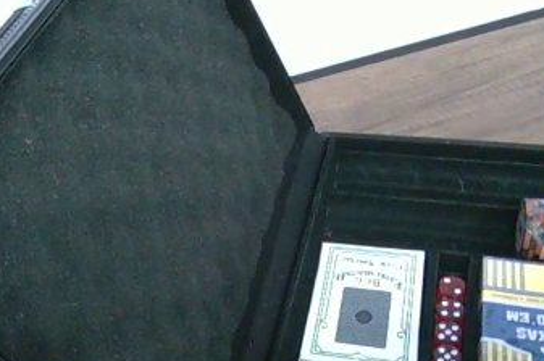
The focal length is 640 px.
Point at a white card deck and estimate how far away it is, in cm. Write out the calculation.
Position in the image: (367, 297)
Endpoints: (311, 306), (418, 316)
Size in the image = √((418 − 311)² + (316 − 306)²) = 107 px
Actual size ≈ 6.3 cm
Distance from the camera = focal length × actual size / size in the image = 640 × 6.3 / 107 = 37.7 cm
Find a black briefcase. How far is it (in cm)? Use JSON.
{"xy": [94, 229], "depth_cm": 28.2}
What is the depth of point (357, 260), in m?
0.398
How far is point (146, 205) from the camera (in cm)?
31.4
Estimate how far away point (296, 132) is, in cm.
45.9
